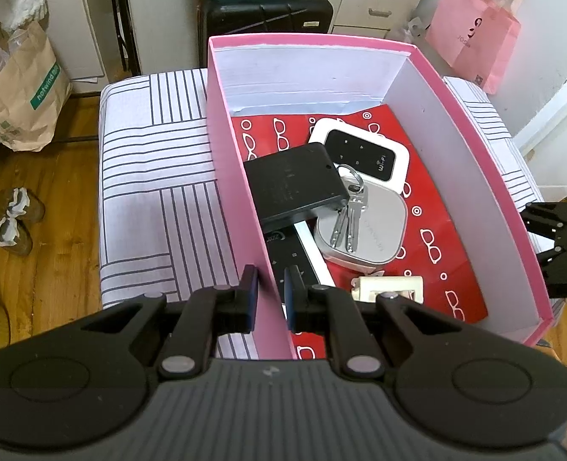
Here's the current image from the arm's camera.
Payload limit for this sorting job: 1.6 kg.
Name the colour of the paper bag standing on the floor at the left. The paper bag is brown.
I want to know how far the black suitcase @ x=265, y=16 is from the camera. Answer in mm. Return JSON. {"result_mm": 667}
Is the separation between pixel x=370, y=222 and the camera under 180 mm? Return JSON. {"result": false}
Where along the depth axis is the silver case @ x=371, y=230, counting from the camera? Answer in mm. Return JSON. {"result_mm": 251}
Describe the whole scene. An open pink box sits on a striped cloth, holding a set of keys and several small black, white and silvery objects on a red patterned lining. Black gripper fingers reach in from the bottom of the view, and another dark mechanical part shows at the right edge. Around it are a wooden floor, a paper bag, a pair of shoes and a pink bag.
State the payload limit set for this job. 1.6 kg
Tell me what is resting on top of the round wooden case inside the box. Keys, but the case is silvery grey and squarish.
